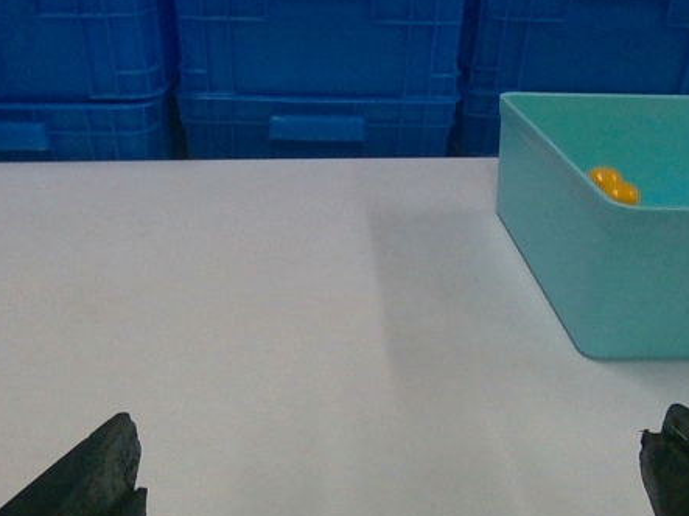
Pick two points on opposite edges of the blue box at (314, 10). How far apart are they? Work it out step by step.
Physical size: about 28.7 cm
Edge pixels: (176, 10), (462, 10)
Size in the image = 462 - 176 = 286 px
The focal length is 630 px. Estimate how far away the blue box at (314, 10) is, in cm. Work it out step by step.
Distance from the camera = focal length * physical size / size in the image = 630 * 28.7 / 286 = 63.2 cm
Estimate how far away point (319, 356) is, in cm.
36.9
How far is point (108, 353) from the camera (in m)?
0.371
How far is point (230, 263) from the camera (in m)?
0.466
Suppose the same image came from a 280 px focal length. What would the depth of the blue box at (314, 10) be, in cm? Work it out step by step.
Distance from the camera = focal length * physical size / size in the image = 280 * 28.7 / 286 = 28.1 cm
